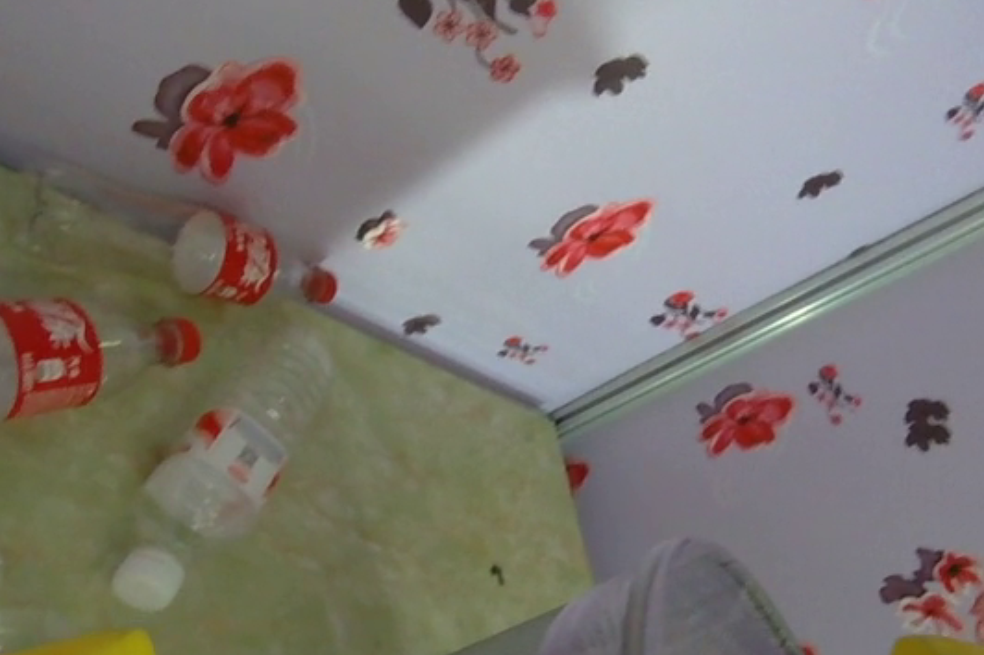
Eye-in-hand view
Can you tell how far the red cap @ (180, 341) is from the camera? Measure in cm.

46.2

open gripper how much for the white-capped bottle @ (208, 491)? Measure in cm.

6.1

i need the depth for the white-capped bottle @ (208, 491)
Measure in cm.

42.3

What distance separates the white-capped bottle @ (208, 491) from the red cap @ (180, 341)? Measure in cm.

10.5

